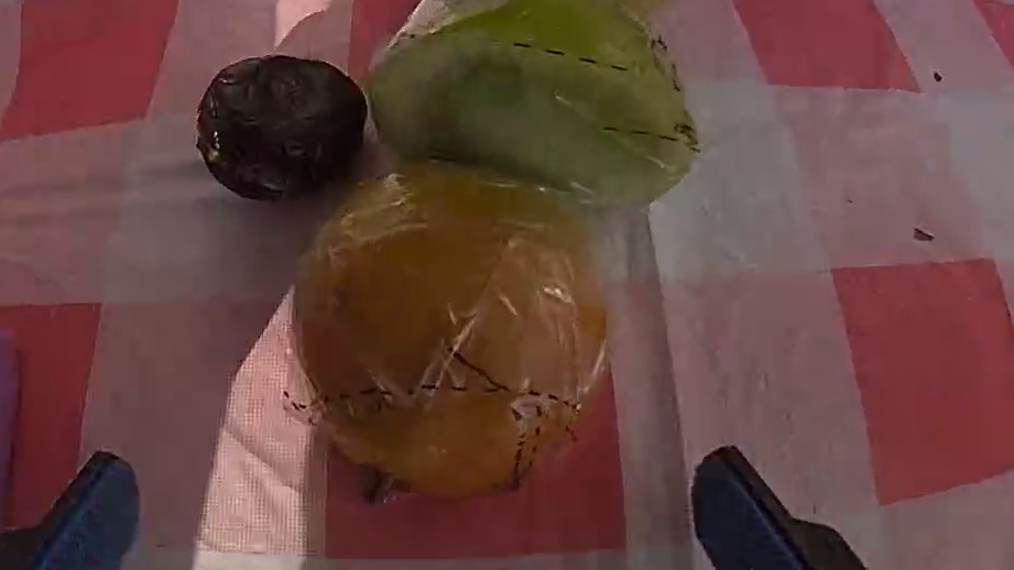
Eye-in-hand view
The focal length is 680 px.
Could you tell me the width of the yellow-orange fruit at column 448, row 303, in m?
0.055 m.
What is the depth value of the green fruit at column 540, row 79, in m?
0.105 m.
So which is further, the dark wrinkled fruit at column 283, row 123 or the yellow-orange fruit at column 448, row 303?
The dark wrinkled fruit.
